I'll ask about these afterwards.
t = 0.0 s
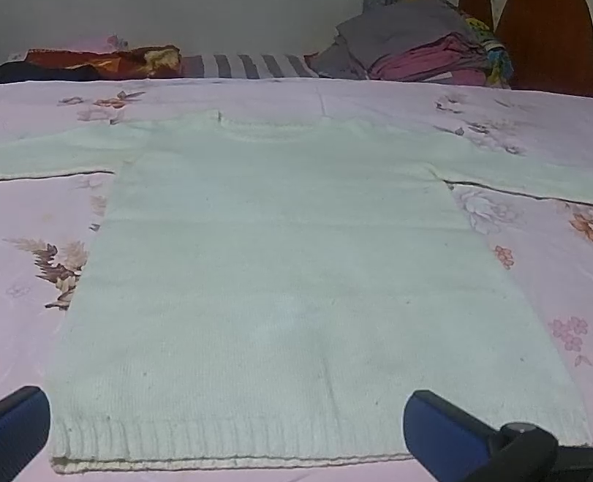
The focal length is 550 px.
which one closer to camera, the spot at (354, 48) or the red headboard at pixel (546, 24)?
the red headboard at pixel (546, 24)

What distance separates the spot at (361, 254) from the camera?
around 460 mm

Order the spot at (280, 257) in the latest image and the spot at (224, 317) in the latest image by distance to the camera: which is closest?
the spot at (224, 317) in the latest image

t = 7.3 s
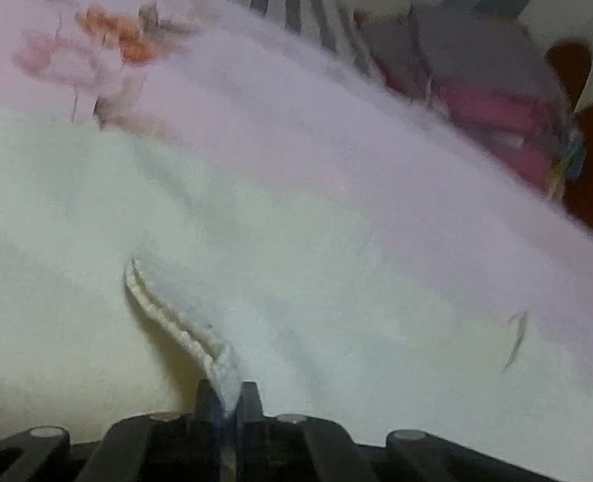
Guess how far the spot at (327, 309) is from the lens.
around 229 mm

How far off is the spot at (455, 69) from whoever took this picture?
around 1351 mm

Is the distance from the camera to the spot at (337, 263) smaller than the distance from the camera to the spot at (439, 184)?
yep

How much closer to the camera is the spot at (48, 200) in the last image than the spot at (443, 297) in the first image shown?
241 mm

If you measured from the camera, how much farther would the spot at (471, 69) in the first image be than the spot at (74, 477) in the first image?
around 1433 mm

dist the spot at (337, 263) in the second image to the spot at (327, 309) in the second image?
around 31 mm

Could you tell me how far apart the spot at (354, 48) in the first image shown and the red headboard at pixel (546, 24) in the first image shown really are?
around 698 mm

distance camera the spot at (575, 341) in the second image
around 382 mm

